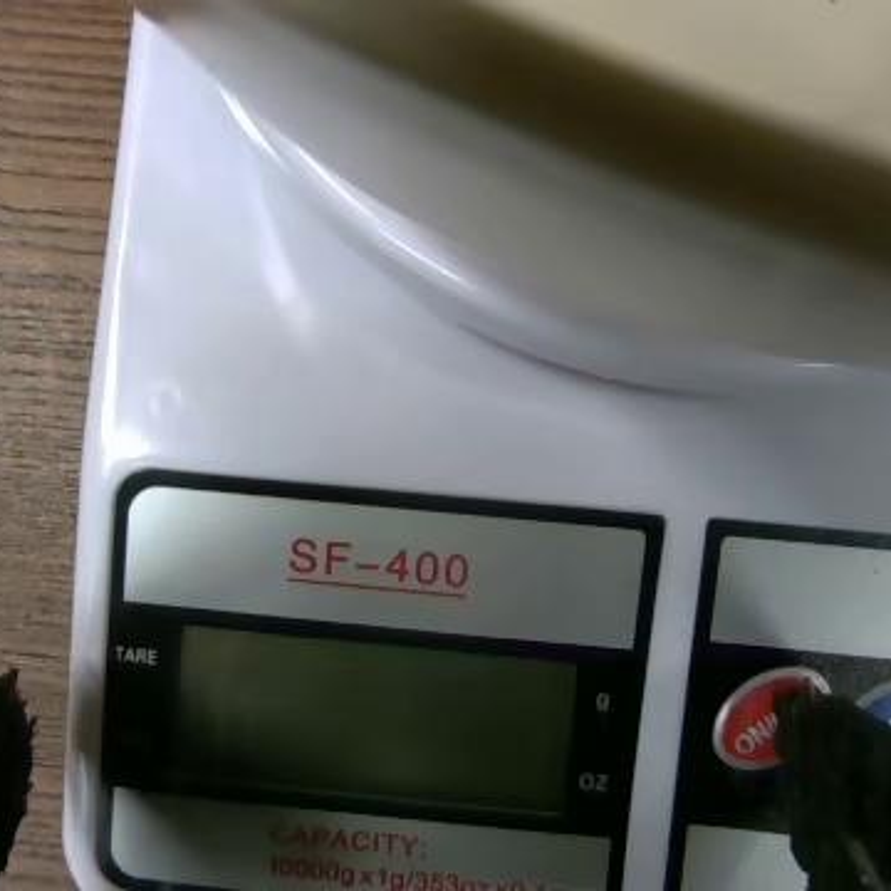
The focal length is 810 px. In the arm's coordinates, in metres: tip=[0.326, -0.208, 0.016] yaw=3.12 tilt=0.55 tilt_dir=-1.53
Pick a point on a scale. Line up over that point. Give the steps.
Scale: pixel (367, 394)
Spot straight below the gripper: (413, 719)
Error right in the image: about -0.006 m
Error up in the image: about 0.041 m
Image right, in the arm's axes = (cos(yaw), sin(yaw)) = (cos(3.12), sin(3.12)) = (-1.000, 0.022)
Image up, in the arm's axes = (-sin(yaw), cos(yaw)) = (-0.022, -1.000)
Move = error right * image right + error up * image up = -0.006 * (-1.000, 0.022) + 0.041 * (-0.022, -1.000) = (0.005, -0.041) m
Target = tip + move = (0.326, -0.208) + (0.005, -0.041) = (0.331, -0.249) m
Distance to move = sqrt(0.005^2 + (-0.041)^2) = 0.041 m
Lined up before the move (within 0.02 m)? 0.041 >= 0.02, so no
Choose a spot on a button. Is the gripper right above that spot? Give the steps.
Button: pixel (758, 726)
Spot straight below the gripper: (413, 719)
Error right in the image: about 0.043 m
Error up in the image: about 0.000 m
Image right, in the arm's axes = (cos(yaw), sin(yaw)) = (cos(3.12), sin(3.12)) = (-1.000, 0.022)
Image up, in the arm's axes = (-sin(yaw), cos(yaw)) = (-0.022, -1.000)
Move = error right * image right + error up * image up = 0.043 * (-1.000, 0.022) + 0.000 * (-0.022, -1.000) = (-0.043, 0.001) m
Target = tip + move = (0.326, -0.208) + (-0.043, 0.001) = (0.283, -0.207) m
Distance to move = sqrt((-0.043)^2 + 0.001^2) = 0.043 m
Lined up (within 0.02 m)? 0.043 >= 0.02, so no
